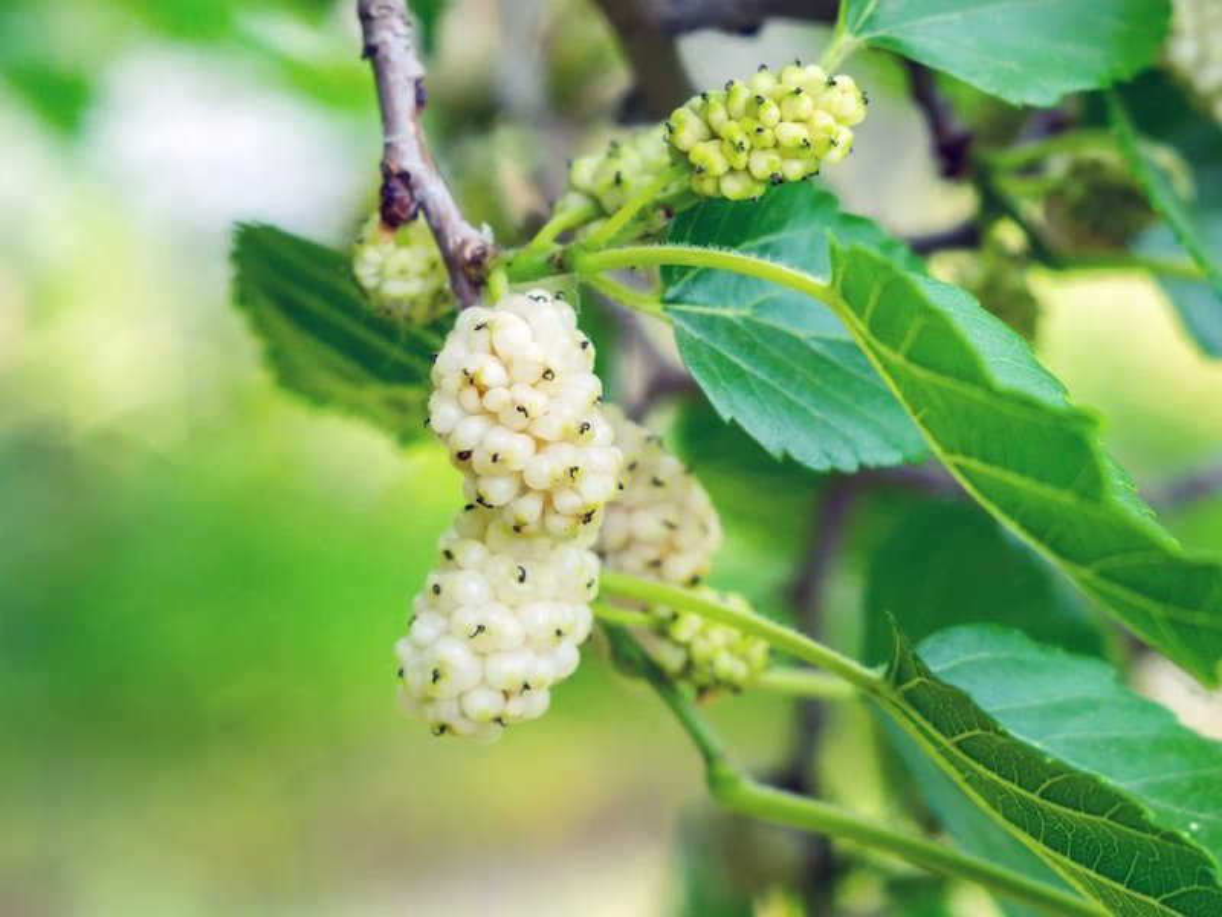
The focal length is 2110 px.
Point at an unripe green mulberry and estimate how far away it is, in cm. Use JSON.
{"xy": [767, 130], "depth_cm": 21.2}
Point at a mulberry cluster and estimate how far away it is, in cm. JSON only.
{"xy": [512, 517], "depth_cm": 21.2}
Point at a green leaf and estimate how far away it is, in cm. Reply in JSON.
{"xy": [785, 336], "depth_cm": 23.6}
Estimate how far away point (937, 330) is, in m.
0.196
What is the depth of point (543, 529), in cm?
21.5
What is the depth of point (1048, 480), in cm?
19.6
